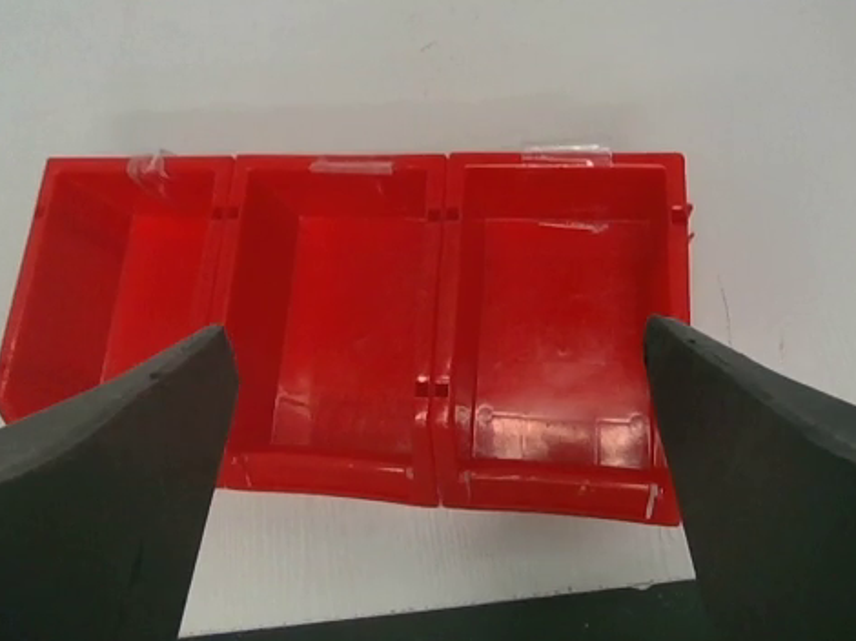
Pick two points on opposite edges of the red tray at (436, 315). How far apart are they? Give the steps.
True size: about 17.7 cm
Edges: (334, 494), (349, 159)
Size in pixels = sqrt((349 - 334)^2 + (494 - 159)^2) = 335 px
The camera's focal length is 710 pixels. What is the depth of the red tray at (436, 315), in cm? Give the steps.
Depth = focal length * true size / size in pixels = 710 * 17.7 / 335 = 37.5 cm
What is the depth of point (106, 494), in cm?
9.2
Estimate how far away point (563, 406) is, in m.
0.40
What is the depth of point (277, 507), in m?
0.41
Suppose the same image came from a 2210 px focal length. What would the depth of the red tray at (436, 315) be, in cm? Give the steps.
Depth = focal length * true size / size in pixels = 2210 * 17.7 / 335 = 116.8 cm
